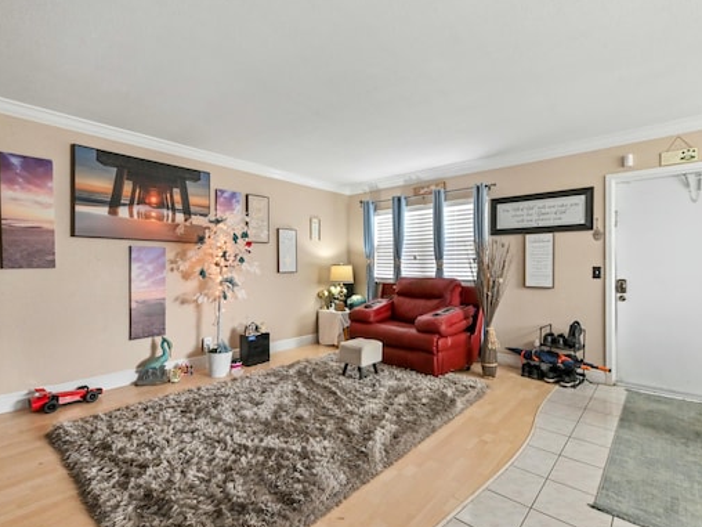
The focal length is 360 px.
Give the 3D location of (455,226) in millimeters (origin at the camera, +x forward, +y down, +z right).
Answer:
(4938, -518, 1467)

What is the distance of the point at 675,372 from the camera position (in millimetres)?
3310

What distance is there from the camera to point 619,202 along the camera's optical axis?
3.62 meters

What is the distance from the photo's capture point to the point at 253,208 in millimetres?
4857

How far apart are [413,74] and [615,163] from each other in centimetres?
257

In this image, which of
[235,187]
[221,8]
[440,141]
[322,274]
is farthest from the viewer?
[322,274]

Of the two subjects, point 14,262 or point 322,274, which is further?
point 322,274

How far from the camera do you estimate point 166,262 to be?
4.08m

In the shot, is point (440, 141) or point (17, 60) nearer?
point (17, 60)

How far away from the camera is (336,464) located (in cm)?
217

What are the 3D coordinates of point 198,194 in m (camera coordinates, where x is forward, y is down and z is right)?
(4.33, -0.81, -1.79)

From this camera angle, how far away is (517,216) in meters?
4.29

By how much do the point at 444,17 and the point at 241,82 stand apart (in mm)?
1526

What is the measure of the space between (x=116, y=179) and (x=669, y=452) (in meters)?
5.16

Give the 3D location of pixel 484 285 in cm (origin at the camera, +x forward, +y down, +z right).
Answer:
(425, 27, 162)

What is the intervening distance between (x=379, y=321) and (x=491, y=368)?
147cm

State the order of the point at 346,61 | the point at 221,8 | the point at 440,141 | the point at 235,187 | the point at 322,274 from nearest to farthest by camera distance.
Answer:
the point at 221,8 → the point at 346,61 → the point at 440,141 → the point at 235,187 → the point at 322,274

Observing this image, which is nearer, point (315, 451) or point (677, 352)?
point (315, 451)

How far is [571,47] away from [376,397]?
2.97 meters

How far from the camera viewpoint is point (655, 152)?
340 cm

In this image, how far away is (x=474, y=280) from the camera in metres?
4.63

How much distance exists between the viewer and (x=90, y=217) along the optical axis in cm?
356

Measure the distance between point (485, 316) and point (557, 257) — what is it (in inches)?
41.1
